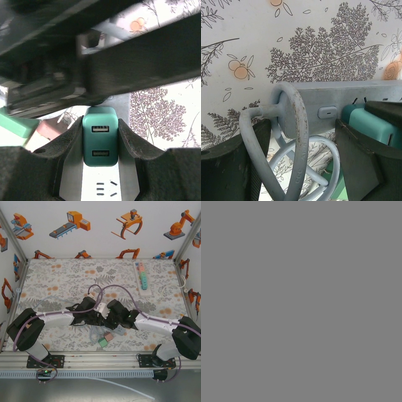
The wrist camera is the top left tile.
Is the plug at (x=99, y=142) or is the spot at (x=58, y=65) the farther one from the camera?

the plug at (x=99, y=142)

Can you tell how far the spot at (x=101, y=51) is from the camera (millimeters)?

about 69 mm

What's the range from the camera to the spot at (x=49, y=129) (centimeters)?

about 17 cm

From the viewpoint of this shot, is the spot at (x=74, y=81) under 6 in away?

yes

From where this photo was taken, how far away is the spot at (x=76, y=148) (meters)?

about 0.08 m

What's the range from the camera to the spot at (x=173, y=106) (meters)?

about 0.19 m

